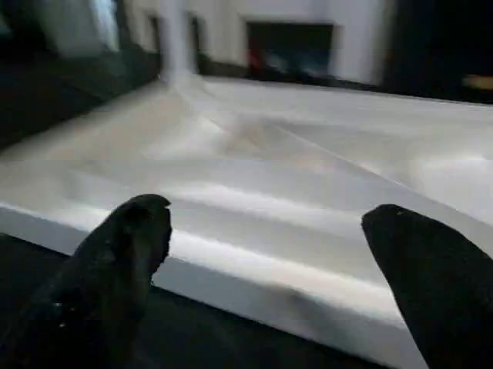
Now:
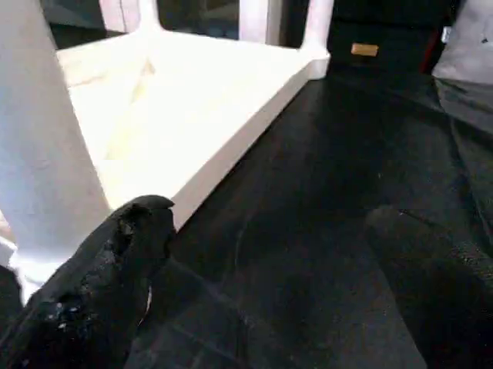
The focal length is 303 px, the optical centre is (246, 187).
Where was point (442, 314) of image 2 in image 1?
on the gripper
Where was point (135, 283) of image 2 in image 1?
on the gripper
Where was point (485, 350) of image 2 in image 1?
on the gripper
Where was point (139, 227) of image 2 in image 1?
on the gripper
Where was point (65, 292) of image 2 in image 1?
on the gripper
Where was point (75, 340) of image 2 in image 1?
on the gripper
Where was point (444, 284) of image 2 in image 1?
on the gripper
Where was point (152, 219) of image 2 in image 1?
on the gripper
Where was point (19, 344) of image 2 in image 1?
on the gripper
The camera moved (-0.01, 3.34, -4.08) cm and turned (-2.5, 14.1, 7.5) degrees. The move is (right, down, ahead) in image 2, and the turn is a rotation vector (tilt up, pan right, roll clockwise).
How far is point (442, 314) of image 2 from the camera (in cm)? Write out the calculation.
In image 1: it moves with the camera, so can't triangulate
Depth ≈ 6.7 cm
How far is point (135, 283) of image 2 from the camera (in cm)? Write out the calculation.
In image 1: it moves with the camera, so can't triangulate
Depth ≈ 6.9 cm
